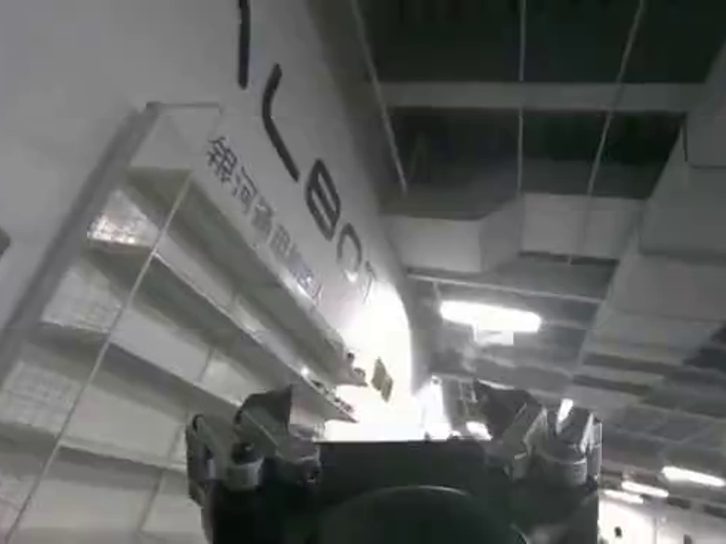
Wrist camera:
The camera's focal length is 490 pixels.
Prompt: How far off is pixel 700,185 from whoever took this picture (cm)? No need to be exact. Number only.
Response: 429

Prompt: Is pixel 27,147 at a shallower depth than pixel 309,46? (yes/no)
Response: yes

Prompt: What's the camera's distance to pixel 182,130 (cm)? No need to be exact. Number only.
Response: 219

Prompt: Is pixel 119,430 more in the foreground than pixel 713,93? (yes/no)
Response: yes

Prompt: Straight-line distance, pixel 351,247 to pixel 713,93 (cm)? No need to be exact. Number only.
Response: 320

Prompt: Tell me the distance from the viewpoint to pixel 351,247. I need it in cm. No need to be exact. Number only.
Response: 492

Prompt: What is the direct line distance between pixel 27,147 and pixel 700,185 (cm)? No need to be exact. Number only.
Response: 491

